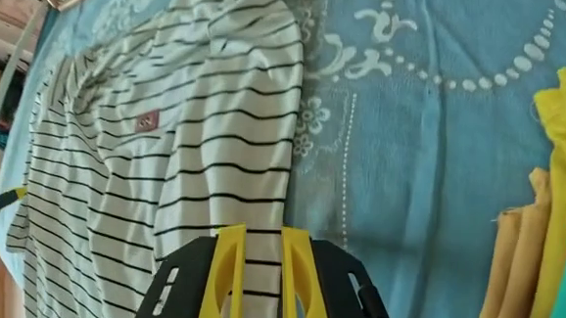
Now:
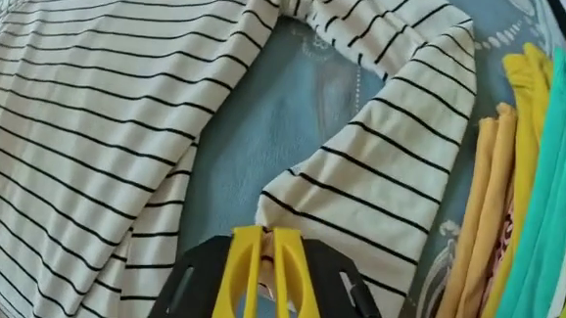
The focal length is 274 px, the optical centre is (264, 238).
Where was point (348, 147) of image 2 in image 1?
hidden
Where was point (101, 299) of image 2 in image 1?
out of view
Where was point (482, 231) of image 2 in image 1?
out of view
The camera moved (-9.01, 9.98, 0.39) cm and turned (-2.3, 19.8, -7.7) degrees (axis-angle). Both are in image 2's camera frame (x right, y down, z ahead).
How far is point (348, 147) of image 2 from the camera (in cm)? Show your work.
In image 1: hidden, so can't triangulate
Depth by eye ≈ 19.4 cm
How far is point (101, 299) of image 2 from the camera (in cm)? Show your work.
In image 1: out of view, so can't triangulate
Depth by eye ≈ 20.3 cm
